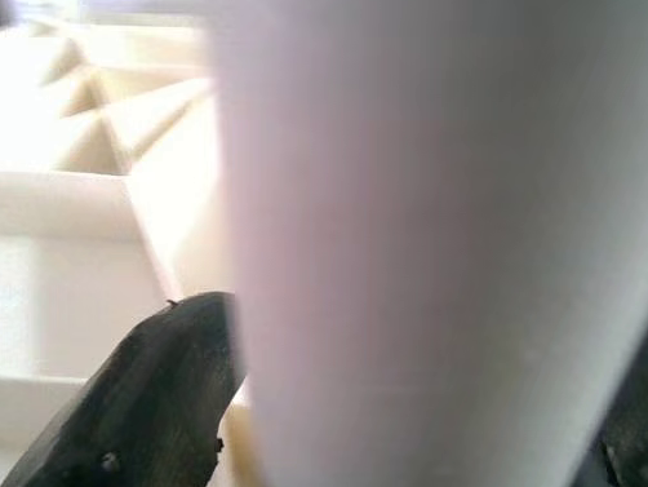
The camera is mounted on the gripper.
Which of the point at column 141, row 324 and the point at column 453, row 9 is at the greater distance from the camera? The point at column 141, row 324
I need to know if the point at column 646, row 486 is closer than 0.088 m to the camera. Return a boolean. True
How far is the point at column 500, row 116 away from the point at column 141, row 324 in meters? Approximately 0.058 m
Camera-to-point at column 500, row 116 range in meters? Approximately 0.047 m
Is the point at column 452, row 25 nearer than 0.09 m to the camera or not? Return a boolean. True
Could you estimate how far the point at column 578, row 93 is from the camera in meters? Approximately 0.047 m
